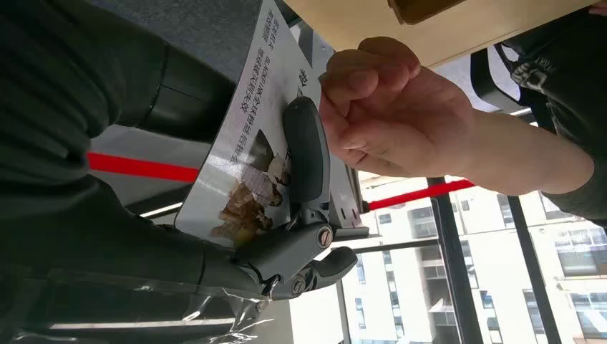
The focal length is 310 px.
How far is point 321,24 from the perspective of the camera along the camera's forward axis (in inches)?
17.48

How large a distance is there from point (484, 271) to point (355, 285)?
142.3 cm

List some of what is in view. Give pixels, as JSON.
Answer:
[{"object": "white card", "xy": [246, 137]}]

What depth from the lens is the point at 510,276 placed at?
2999 millimetres

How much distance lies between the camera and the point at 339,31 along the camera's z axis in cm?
46.5

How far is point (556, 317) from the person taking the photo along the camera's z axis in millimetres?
2775

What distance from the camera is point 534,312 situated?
2856mm

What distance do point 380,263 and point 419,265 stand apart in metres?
0.45

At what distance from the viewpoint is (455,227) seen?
324.8 cm

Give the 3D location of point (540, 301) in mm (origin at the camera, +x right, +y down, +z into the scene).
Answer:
(2207, 1160, 2825)

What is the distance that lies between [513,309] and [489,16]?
339.1 cm

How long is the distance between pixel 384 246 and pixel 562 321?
1.72m

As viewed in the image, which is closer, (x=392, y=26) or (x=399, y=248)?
(x=392, y=26)

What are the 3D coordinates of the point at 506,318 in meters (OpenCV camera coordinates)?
(1.974, 1.378, 2.953)

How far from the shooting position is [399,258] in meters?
3.58

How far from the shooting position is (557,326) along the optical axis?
275.8 centimetres
